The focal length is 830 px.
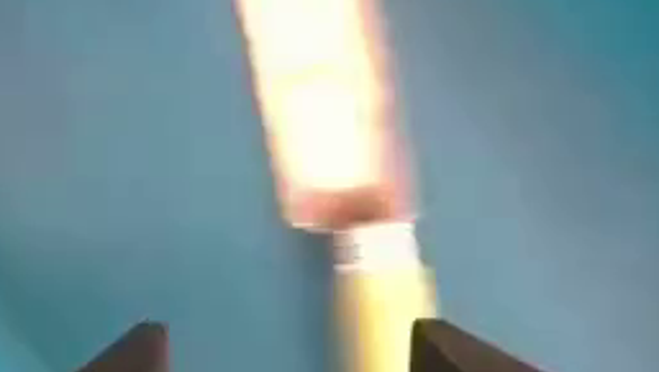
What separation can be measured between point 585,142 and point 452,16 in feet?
0.125

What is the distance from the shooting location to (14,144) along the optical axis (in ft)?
0.526

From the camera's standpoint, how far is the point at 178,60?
0.550 feet

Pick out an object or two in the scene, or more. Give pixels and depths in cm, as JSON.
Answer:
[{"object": "small knife", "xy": [306, 50], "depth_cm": 17.2}]

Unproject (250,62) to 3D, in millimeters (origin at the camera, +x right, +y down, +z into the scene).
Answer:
(-17, -25, 170)

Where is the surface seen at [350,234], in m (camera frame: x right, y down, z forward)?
(0.004, 0.010, 0.170)

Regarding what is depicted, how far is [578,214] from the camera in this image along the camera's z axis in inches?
7.07

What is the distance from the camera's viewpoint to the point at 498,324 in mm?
173

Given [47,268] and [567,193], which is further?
[567,193]

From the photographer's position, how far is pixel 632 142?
18.3 cm

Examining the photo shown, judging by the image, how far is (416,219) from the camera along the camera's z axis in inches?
6.80

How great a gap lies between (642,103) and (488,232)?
4.3 centimetres

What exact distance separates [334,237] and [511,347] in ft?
0.138

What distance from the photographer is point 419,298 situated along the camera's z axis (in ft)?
0.561

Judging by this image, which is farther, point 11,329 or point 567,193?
point 567,193

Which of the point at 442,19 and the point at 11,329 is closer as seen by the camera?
the point at 11,329

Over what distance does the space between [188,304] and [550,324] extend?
74 millimetres

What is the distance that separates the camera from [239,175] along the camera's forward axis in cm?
16.8
